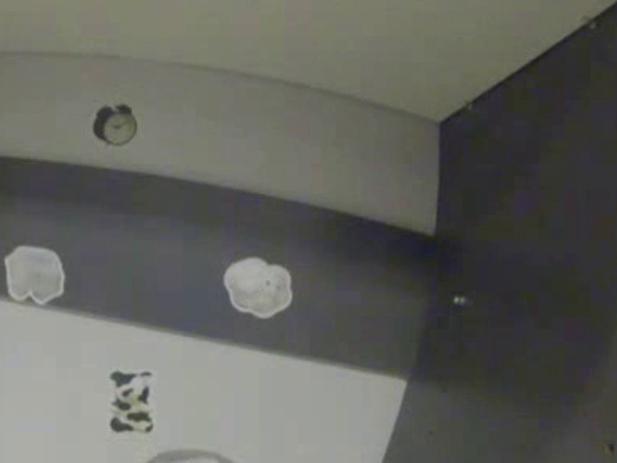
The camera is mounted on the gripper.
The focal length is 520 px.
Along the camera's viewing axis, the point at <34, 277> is 0.32 meters out.
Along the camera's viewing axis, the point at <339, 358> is 0.36 meters out.
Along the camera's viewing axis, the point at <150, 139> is 0.36 meters out.
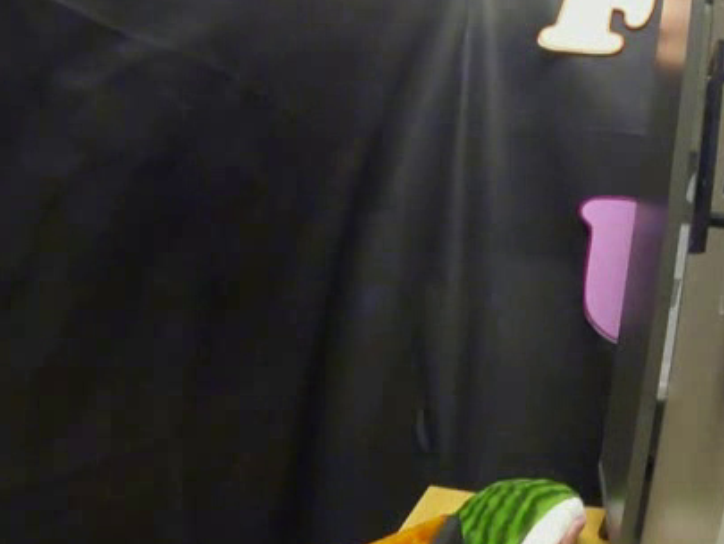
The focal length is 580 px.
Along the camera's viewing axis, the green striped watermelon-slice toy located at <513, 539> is 0.61 meters out.
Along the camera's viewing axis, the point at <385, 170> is 1.02 meters out.
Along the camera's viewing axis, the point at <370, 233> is 1.02 meters out.
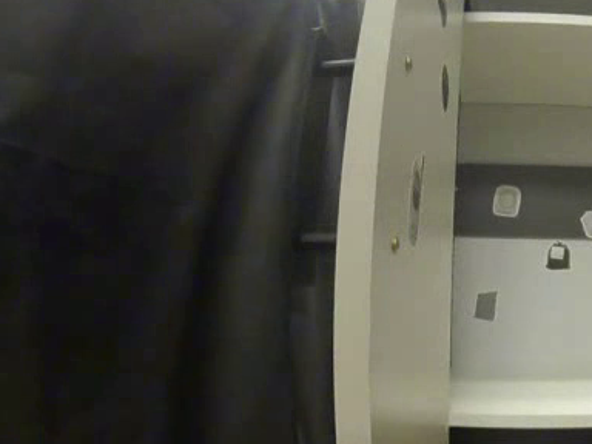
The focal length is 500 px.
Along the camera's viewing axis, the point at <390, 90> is 0.20 meters out.
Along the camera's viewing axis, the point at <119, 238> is 0.72 meters out.
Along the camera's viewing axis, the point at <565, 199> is 0.57 meters out.
